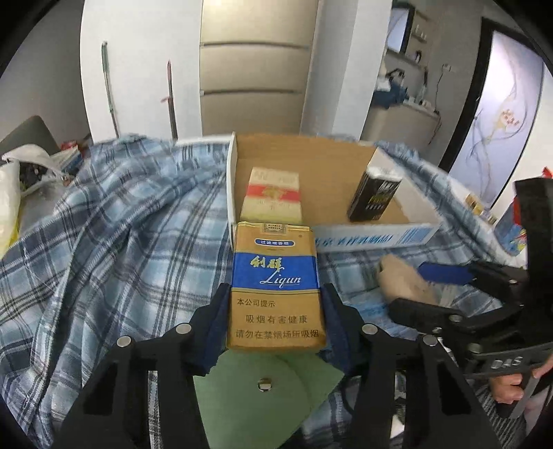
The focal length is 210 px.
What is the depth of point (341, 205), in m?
0.255
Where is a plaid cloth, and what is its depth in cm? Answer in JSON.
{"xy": [131, 251], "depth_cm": 15.9}
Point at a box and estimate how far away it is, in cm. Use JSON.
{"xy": [275, 306], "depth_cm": 11.1}
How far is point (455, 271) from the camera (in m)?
0.145
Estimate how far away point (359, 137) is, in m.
1.276
